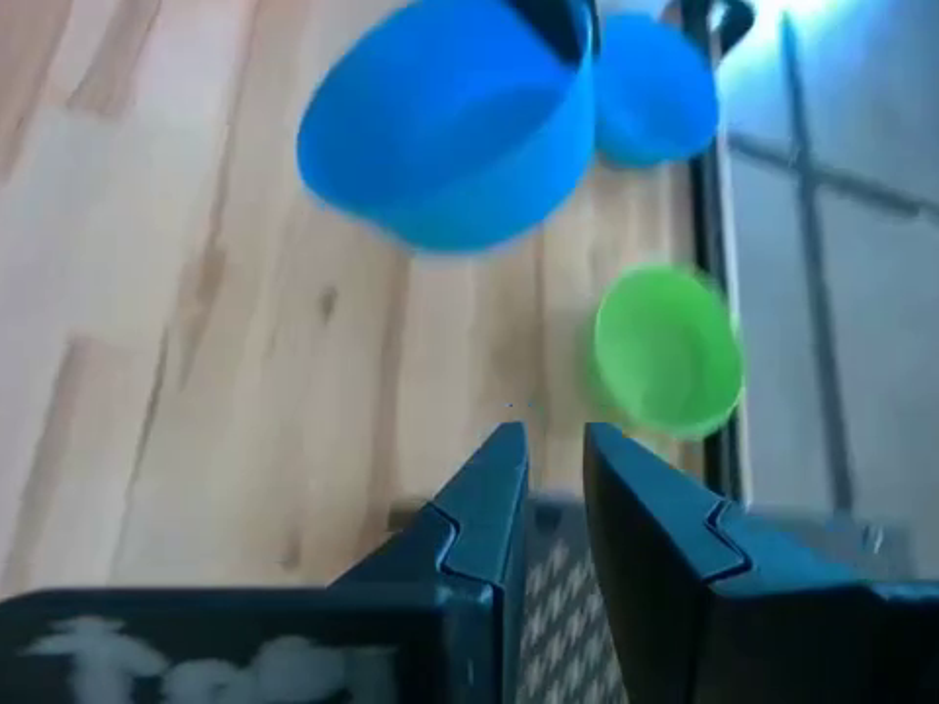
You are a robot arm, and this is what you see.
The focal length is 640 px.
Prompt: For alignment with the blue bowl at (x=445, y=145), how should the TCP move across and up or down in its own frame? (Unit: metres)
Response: Left: 0.040m, up: 0.041m.

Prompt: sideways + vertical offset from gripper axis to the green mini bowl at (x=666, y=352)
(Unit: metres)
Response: Right: 0.104m, down: 0.112m.

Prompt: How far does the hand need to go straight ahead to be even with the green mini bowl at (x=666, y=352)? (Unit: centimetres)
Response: 34.4cm.

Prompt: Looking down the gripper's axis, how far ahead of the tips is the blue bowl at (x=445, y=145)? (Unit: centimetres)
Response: 19.7cm.

